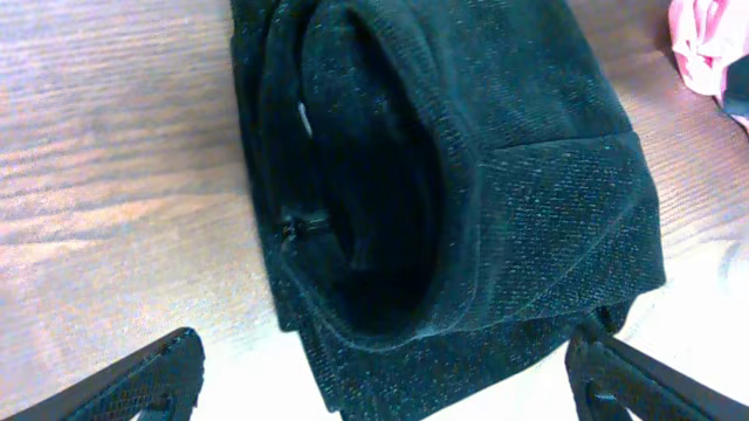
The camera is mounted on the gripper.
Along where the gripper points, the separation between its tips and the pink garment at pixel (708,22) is 309 millimeters.
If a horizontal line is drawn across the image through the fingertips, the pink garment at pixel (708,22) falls above it.
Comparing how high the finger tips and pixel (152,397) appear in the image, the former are higher.
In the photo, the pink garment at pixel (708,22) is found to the right of the gripper.
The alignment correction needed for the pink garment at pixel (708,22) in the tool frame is 297 millimeters to the right and 75 millimeters up.
